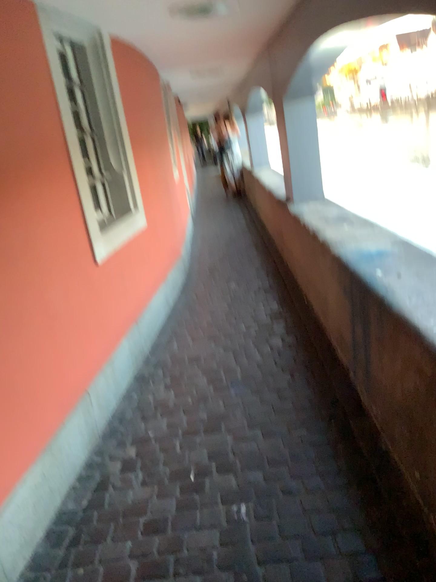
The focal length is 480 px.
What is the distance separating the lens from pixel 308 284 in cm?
332

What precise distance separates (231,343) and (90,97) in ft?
5.95

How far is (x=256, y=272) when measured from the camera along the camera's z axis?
4492 mm

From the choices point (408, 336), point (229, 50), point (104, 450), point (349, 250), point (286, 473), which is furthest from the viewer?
point (229, 50)

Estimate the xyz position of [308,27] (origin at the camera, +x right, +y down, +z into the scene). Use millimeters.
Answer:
(480, -1343, 2516)

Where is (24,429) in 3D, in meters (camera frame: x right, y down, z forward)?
(-0.71, 0.53, 1.77)

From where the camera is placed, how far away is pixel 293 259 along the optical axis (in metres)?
3.86

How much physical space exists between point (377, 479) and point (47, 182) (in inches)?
71.9

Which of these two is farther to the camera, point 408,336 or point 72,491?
point 72,491

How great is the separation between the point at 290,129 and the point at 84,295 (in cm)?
249

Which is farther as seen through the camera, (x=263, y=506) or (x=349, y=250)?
(x=349, y=250)

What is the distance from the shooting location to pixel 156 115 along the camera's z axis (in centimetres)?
445

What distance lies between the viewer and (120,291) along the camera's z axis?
2.96 metres

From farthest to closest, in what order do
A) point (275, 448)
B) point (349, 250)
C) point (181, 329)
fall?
point (181, 329), point (349, 250), point (275, 448)

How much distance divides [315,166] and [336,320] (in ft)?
6.63

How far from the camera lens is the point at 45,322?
200cm

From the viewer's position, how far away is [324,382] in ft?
8.23

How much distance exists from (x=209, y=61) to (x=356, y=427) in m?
3.56

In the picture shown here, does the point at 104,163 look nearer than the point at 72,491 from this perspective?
No

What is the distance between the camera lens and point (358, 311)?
2.12 meters

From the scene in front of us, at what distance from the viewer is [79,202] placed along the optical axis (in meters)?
2.46

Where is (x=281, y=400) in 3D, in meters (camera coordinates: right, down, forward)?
(0.32, 0.58, 2.42)

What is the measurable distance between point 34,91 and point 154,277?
72.6 inches
